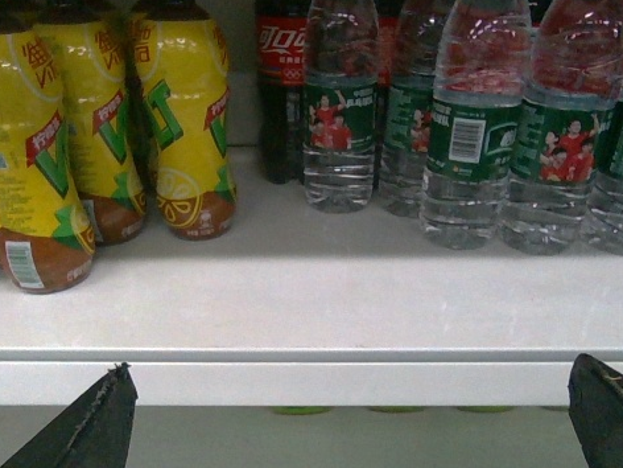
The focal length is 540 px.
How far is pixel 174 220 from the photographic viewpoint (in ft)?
1.410

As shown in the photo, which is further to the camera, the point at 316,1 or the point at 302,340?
the point at 316,1

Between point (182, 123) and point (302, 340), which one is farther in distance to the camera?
point (182, 123)

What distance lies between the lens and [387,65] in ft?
1.481

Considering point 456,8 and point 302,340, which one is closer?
point 302,340

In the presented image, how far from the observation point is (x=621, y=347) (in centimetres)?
32.5

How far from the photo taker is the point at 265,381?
0.317 m

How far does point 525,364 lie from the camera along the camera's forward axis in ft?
1.045

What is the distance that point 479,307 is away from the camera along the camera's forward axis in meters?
0.362

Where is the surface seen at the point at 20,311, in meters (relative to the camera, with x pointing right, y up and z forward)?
(-0.198, -0.052, 0.351)

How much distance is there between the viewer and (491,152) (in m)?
0.391

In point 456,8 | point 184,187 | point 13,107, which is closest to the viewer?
point 13,107

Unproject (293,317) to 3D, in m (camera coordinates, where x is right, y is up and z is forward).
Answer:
(-0.012, -0.056, 0.350)

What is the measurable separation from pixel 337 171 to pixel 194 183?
0.129m

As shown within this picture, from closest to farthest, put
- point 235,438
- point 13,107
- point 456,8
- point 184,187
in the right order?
point 13,107, point 456,8, point 184,187, point 235,438

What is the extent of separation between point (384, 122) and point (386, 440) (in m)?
0.335

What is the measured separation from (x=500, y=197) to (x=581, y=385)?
0.340 m

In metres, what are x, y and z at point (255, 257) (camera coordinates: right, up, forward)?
(-0.045, -0.019, 0.421)

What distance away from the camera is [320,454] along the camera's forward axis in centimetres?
54.8

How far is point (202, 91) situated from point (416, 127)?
0.578ft

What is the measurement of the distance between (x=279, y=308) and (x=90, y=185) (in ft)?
0.583

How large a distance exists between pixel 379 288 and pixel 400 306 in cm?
2.5

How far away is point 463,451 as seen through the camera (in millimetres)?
552
